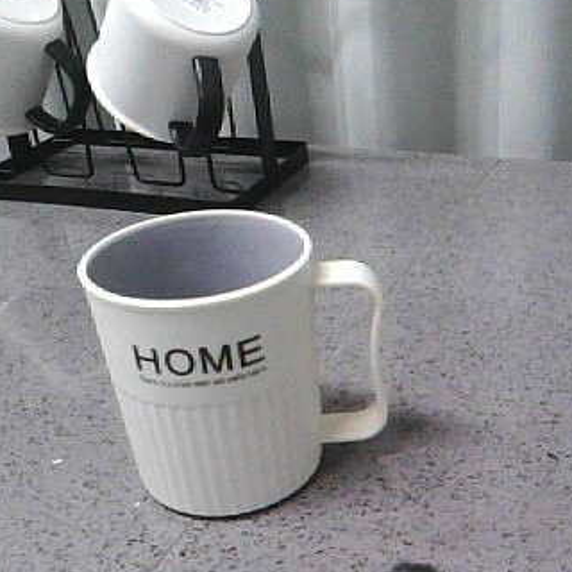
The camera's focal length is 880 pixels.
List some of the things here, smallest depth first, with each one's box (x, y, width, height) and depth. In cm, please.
- white HOME mug: [77, 211, 311, 306], 28.9 cm
- white mug black handle: [170, 55, 55, 101], 54.0 cm
- white mug black handle: [25, 39, 66, 95], 58.6 cm

